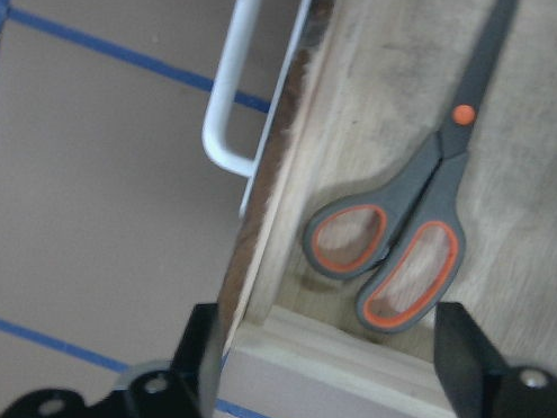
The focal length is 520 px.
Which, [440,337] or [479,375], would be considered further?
[440,337]

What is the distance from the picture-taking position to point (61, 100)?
15.74 inches

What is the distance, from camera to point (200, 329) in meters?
0.13

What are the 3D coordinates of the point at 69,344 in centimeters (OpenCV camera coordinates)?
(-16.5, 10.7, 41.8)

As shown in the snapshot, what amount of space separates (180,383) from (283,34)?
1.061 feet

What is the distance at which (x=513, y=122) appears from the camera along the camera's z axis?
0.28 meters

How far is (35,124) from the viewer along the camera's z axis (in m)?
0.40

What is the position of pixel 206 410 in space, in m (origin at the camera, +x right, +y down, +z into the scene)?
(-0.016, 0.045, 0.119)

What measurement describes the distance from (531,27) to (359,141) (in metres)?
0.11

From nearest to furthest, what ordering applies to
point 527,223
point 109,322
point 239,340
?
point 239,340
point 527,223
point 109,322

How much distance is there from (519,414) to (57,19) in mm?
409

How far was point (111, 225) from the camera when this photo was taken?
0.41 m

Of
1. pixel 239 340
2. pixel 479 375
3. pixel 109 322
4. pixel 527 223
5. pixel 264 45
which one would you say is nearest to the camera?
pixel 479 375

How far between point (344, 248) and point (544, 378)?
0.20 meters

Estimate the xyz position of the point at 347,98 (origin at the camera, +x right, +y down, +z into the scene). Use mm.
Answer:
(39, -62, 291)

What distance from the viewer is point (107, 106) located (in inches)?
15.65

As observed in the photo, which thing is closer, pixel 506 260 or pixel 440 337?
pixel 440 337

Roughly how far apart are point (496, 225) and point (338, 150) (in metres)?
0.10

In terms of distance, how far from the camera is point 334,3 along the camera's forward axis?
0.622 ft

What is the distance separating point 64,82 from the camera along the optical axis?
398 mm

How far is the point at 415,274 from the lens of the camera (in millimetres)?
305

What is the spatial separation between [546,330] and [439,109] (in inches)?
5.67

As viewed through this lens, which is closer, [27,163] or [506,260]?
[506,260]
